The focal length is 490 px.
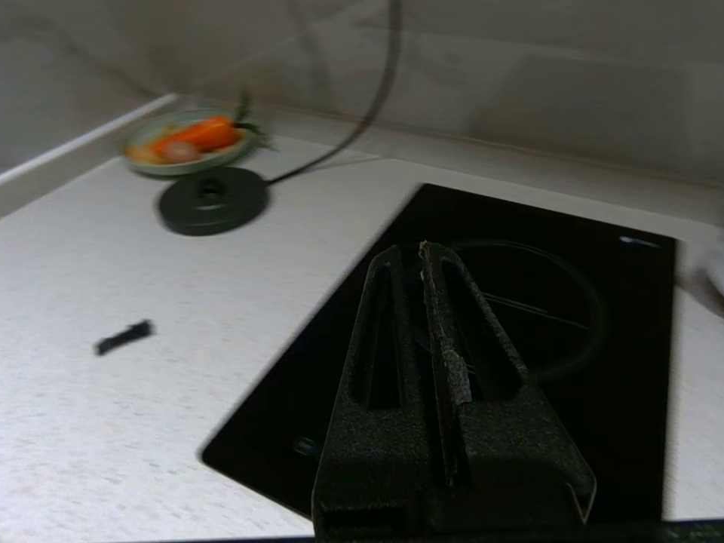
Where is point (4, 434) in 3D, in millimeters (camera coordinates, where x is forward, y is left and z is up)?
(380, 274, -124)

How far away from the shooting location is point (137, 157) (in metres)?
0.69

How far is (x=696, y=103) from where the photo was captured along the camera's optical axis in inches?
19.85

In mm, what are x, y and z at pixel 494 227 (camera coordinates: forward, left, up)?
(547, -149, 50)

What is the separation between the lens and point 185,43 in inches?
29.28

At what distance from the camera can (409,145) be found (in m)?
0.68

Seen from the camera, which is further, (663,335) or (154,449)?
(663,335)

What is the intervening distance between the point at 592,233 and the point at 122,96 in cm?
68.4

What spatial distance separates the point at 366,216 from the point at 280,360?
8.89 inches

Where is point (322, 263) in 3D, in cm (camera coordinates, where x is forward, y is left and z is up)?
(51.5, 4.2, 0.9)

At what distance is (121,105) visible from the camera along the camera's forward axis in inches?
29.20

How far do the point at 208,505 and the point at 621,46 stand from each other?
1.868ft

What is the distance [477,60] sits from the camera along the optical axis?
1.906ft

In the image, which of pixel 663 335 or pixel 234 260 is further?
pixel 234 260

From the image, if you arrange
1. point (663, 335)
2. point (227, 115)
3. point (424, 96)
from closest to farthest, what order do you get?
point (663, 335), point (424, 96), point (227, 115)

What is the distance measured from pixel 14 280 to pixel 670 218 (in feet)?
2.38

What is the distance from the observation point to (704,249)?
19.95 inches

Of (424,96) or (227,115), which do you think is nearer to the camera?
(424,96)

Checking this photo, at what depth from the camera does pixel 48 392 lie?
16.05 inches

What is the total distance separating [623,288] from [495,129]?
28.3 centimetres

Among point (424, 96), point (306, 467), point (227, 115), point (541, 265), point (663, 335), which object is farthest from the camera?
point (227, 115)

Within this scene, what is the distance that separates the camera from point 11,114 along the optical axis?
613 millimetres

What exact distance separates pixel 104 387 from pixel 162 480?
0.11 meters
